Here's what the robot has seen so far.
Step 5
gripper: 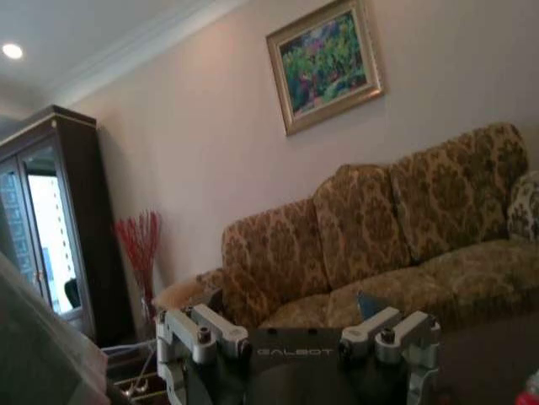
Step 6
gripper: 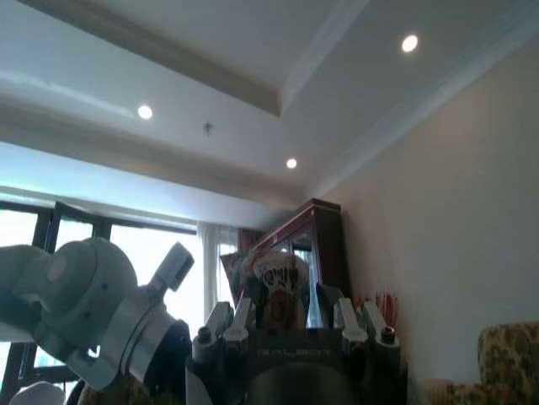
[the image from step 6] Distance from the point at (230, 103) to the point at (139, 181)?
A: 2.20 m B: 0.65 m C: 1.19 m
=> C
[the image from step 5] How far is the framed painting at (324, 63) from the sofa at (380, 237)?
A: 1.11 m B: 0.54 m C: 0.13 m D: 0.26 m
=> A
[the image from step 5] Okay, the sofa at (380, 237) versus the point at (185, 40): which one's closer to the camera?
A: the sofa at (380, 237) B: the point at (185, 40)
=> A
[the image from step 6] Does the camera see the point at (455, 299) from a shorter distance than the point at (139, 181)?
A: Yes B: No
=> A
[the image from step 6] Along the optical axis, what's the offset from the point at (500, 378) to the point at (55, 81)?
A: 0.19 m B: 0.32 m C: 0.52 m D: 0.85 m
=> C
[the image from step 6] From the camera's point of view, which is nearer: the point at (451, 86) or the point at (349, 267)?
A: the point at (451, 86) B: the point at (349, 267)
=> A
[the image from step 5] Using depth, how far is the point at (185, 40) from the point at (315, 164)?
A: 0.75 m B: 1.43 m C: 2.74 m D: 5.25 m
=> B
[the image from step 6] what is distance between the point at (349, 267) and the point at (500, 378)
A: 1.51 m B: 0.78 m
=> A
